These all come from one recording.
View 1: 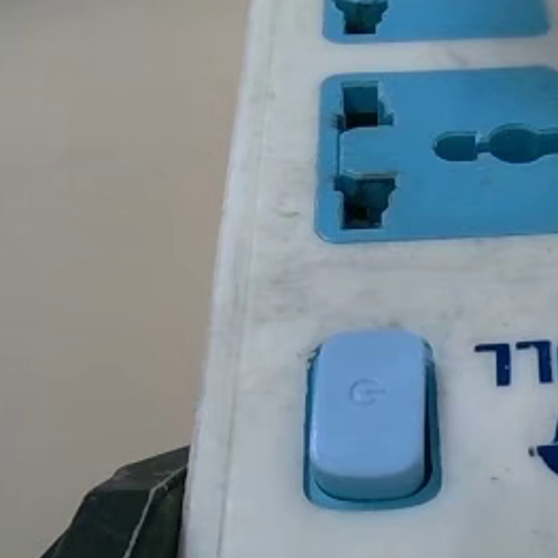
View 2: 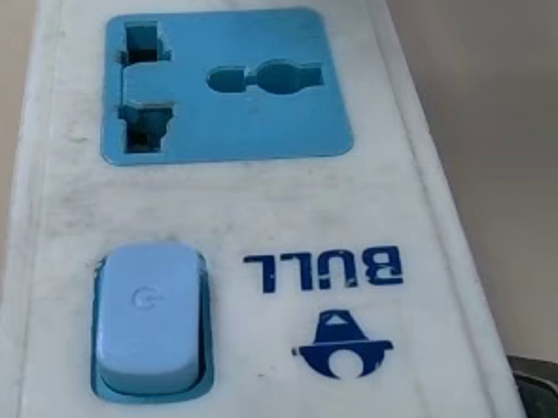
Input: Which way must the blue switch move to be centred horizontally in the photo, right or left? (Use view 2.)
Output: Right
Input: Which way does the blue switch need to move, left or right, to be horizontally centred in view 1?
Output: Left
